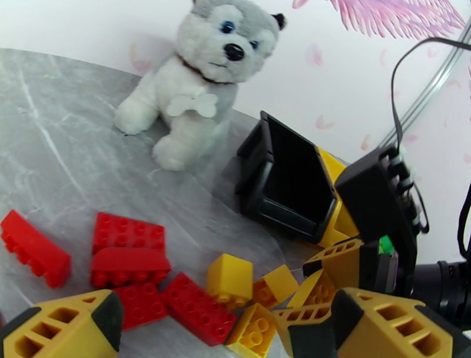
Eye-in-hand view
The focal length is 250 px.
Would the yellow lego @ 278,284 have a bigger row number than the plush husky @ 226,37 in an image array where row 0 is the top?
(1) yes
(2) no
1
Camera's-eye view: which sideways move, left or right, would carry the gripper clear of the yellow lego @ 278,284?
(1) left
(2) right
1
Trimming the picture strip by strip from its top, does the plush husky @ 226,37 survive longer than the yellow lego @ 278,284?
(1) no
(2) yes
1
